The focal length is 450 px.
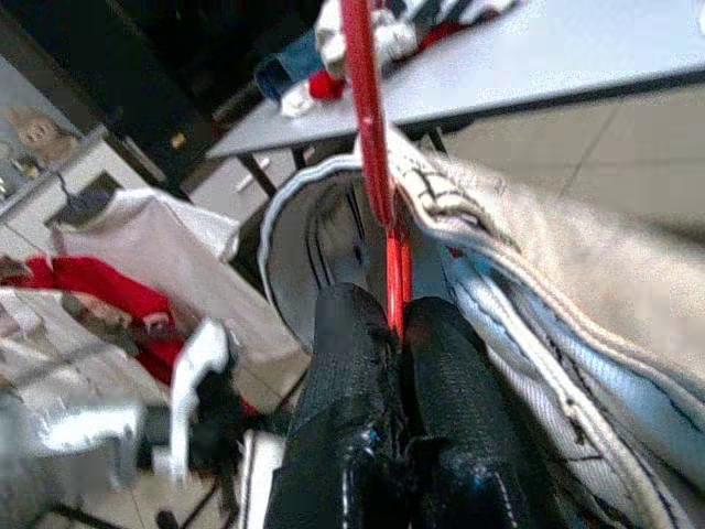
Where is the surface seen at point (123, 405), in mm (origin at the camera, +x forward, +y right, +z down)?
(349, -182, 115)

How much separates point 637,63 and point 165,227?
776 millimetres

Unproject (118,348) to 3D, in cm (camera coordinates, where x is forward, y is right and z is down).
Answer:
(88.7, -47.3, 18.0)

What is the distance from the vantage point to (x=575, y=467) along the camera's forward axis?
0.070 metres

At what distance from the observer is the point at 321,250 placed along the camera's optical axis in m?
0.140

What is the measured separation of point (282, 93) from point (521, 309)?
99.7 cm

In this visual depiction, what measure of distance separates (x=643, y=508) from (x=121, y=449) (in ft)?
1.179

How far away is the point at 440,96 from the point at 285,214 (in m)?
0.456

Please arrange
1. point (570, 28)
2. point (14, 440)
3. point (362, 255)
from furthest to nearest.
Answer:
point (570, 28) → point (14, 440) → point (362, 255)

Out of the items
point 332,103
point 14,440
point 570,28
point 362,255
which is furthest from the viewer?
point 332,103

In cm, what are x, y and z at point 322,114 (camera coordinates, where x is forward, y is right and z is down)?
(76.6, -5.5, -25.0)

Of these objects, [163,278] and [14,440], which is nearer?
[14,440]

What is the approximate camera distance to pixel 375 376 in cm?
6.5

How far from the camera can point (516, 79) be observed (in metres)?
0.452

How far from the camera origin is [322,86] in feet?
2.558

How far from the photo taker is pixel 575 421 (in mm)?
69

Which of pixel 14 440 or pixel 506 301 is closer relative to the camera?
pixel 506 301

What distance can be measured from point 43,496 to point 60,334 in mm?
600

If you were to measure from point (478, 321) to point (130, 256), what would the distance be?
93.1 cm

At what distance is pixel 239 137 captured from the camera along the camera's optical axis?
1001 mm

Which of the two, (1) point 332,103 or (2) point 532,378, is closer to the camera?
(2) point 532,378

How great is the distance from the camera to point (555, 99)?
390mm

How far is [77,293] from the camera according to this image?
85.4cm
